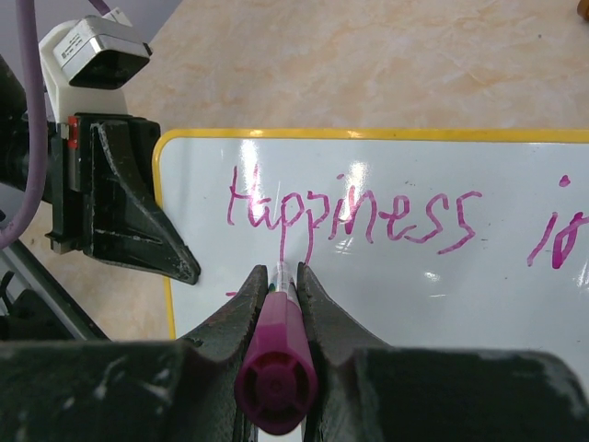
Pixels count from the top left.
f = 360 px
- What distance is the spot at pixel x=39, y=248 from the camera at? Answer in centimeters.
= 53.6
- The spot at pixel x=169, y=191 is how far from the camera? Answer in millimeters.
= 254
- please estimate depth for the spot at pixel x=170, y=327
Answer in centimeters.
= 28.5
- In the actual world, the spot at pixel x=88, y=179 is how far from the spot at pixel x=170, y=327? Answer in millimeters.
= 127
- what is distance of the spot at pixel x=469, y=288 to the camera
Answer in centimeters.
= 17.8
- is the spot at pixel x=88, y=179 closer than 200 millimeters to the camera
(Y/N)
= N
